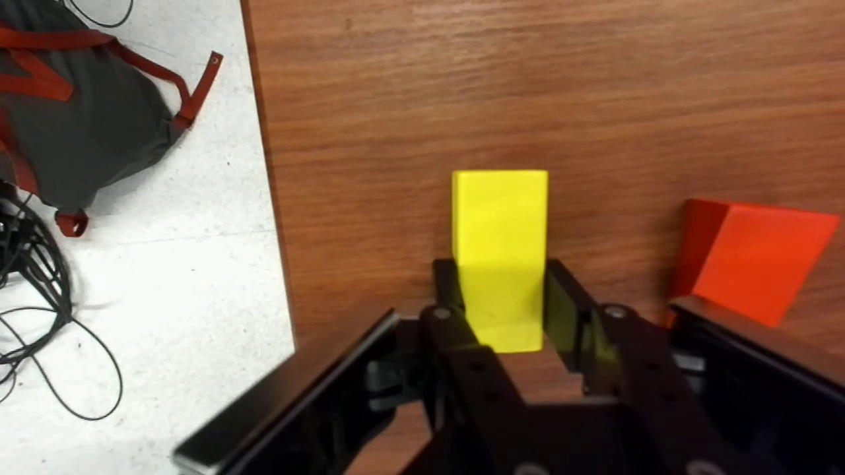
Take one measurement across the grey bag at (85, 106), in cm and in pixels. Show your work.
Physical span: about 31.0 cm
Endpoints: (53, 207), (109, 34)
Span in pixels = sqrt((109 - 53)^2 + (207 - 34)^2) = 182 px
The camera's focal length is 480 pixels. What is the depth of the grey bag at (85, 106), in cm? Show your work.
Depth = focal length * physical span / span in pixels = 480 * 31.0 / 182 = 81.8 cm
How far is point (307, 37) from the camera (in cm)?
16.4
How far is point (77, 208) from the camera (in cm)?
87.4
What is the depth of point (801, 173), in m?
0.155
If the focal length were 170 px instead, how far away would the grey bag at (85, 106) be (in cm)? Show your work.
Depth = focal length * physical span / span in pixels = 170 * 31.0 / 182 = 29.0 cm
